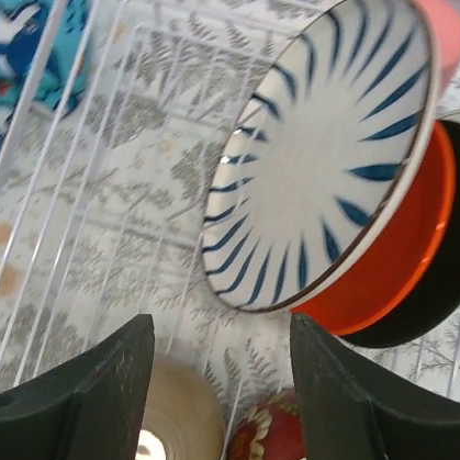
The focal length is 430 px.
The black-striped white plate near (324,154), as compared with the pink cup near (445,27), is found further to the left in the image.
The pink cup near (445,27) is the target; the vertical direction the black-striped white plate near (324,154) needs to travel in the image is up.
